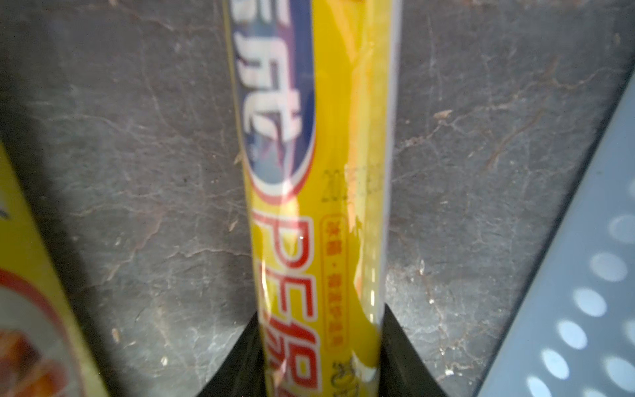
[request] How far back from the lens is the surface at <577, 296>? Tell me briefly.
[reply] Roughly 9.3 cm from the viewpoint.
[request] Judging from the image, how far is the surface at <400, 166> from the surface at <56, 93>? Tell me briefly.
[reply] ~11.9 cm
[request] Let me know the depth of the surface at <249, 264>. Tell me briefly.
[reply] Close to 9.3 cm.
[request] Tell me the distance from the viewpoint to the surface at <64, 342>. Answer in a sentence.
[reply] The camera is 7.7 cm from the surface at <64, 342>.
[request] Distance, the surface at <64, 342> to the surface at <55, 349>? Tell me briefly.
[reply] Just about 0.3 cm.
